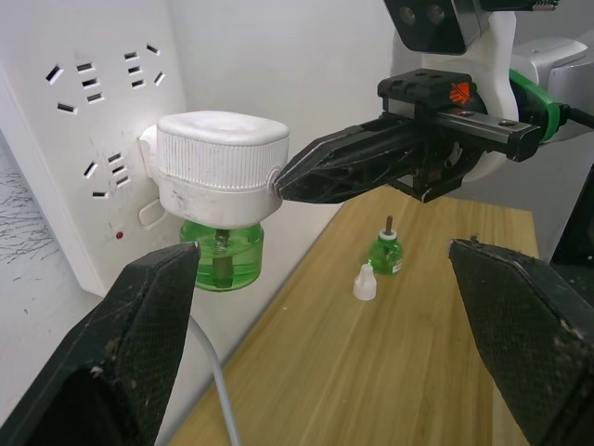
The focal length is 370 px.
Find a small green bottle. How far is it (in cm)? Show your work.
Pixel: (386, 248)
Edges: (385, 227), (385, 274)
Size in pixels = 274 - 227 = 47 px
Real size ≈ 6.0 cm
Distance = focal length * real size / size in pixels = 370 * 6.0 / 47 = 47.2 cm
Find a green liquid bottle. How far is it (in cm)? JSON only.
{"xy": [229, 265], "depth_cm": 17.4}
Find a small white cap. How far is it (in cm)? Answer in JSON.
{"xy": [366, 285], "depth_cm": 42.5}
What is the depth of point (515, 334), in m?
0.073
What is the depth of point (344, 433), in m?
0.302
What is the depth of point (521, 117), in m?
0.198
